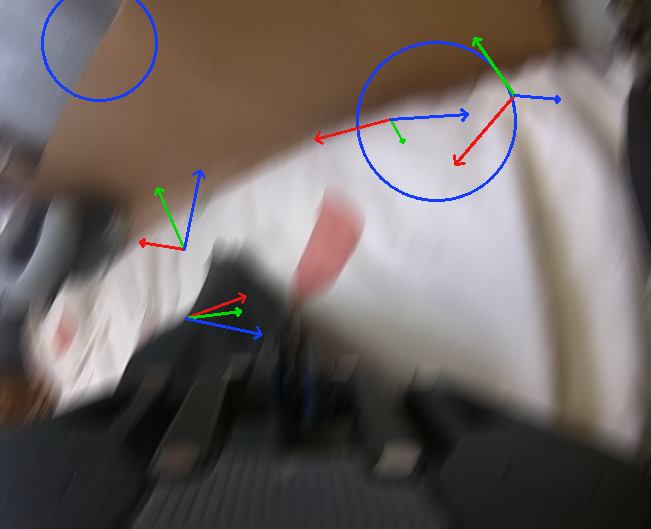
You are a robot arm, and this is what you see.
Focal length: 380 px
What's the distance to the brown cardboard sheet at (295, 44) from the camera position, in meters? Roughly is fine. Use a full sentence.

From the viewpoint of this photo, the brown cardboard sheet at (295, 44) is 0.22 m away.

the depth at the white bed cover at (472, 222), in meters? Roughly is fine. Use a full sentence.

The z-distance from the camera to the white bed cover at (472, 222) is 0.19 m.

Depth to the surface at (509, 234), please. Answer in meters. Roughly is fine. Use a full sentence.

The depth of the surface at (509, 234) is 0.17 m.

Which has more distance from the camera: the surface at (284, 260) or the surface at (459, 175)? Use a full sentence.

Seen from the camera, of the surface at (459, 175) and the surface at (284, 260) the further one is the surface at (284, 260).

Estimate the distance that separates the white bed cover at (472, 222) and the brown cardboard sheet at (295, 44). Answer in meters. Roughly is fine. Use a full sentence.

The segment joining the white bed cover at (472, 222) and the brown cardboard sheet at (295, 44) has a length of 0.16 m.

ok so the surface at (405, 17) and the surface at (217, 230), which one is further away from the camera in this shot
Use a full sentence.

Comparing the surface at (217, 230) and the surface at (405, 17), the more distant object is the surface at (217, 230).

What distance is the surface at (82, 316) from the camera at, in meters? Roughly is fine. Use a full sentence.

In this image, the depth of the surface at (82, 316) is roughly 0.55 m.

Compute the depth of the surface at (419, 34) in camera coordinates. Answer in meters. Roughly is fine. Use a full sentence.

The range from the camera to the surface at (419, 34) is 0.19 m.

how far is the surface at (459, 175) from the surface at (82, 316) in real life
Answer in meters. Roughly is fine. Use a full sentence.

The surface at (82, 316) and the surface at (459, 175) are 0.61 m apart.

